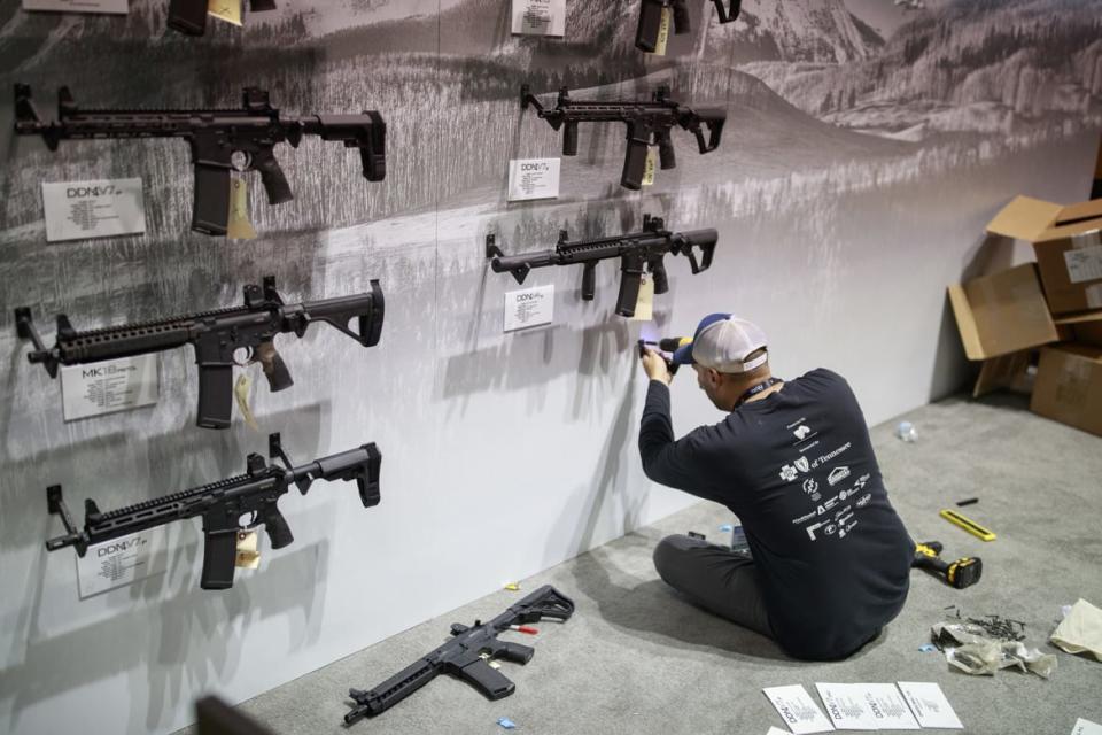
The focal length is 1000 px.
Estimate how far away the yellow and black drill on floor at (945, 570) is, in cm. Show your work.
Opposite edges: (914, 553), (980, 578)
True span ≈ 25.8 cm
Apparent span = √((980 - 914)² + (578 - 553)²) = 71 px
Depth = focal length · true span / apparent span = 1000 · 25.8 / 71 = 363.4 cm
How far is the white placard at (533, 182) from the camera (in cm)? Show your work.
Opposite edges: (507, 180), (560, 180)
True span ≈ 15.9 cm
Apparent span = 560 - 507 = 53 px
Depth = focal length · true span / apparent span = 1000 · 15.9 / 53 = 300.0 cm
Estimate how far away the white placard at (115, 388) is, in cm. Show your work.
Opposite edges: (61, 395), (159, 381)
True span ≈ 22.7 cm
Apparent span = √((159 - 61)² + (395 - 381)²) = 99 px
Depth = focal length · true span / apparent span = 1000 · 22.7 / 99 = 229.3 cm
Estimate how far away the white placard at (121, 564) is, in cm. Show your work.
Opposite edges: (76, 577), (165, 547)
True span ≈ 23.0 cm
Apparent span = √((165 - 76)² + (577 - 547)²) = 94 px
Depth = focal length · true span / apparent span = 1000 · 23.0 / 94 = 244.7 cm
